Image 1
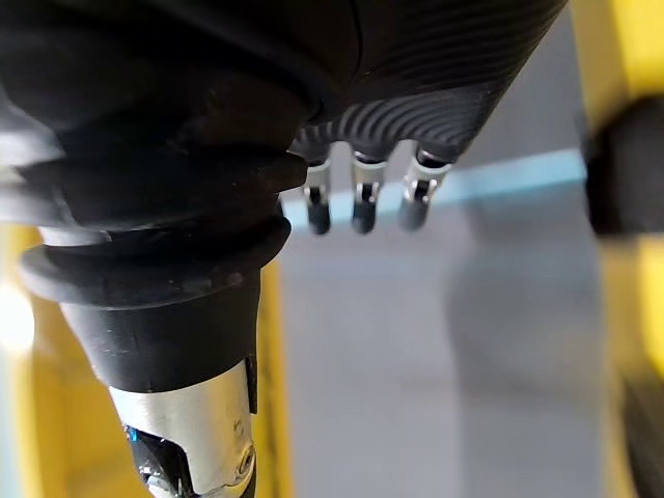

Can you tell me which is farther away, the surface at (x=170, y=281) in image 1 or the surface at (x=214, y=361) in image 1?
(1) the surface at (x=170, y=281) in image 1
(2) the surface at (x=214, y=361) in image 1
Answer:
2
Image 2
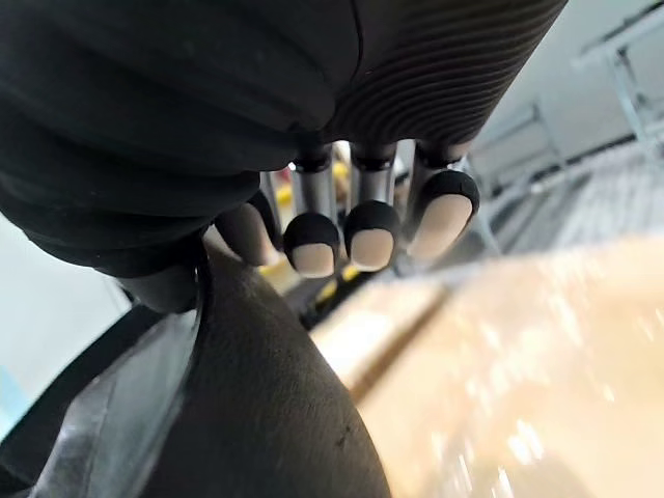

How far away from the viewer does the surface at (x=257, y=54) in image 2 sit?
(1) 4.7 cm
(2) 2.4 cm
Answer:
1
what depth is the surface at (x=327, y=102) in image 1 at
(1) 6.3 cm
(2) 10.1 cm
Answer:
1
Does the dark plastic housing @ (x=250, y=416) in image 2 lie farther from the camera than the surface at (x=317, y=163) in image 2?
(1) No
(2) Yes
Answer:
1
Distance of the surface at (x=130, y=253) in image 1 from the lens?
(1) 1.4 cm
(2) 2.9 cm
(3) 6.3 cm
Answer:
3
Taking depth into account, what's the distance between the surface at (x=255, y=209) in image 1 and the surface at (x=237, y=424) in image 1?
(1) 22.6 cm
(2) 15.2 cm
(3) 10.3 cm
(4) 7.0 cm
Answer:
4
